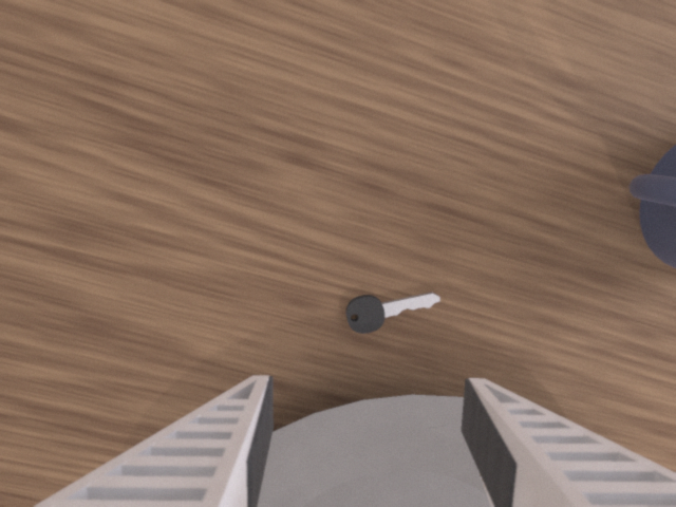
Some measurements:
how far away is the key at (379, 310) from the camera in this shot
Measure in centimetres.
24.2
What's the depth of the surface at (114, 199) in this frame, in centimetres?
22.3
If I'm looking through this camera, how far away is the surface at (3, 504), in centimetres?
25.6
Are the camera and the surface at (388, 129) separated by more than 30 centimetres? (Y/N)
N
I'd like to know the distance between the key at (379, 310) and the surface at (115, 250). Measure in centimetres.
12.5
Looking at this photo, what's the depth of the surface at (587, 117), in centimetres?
23.1
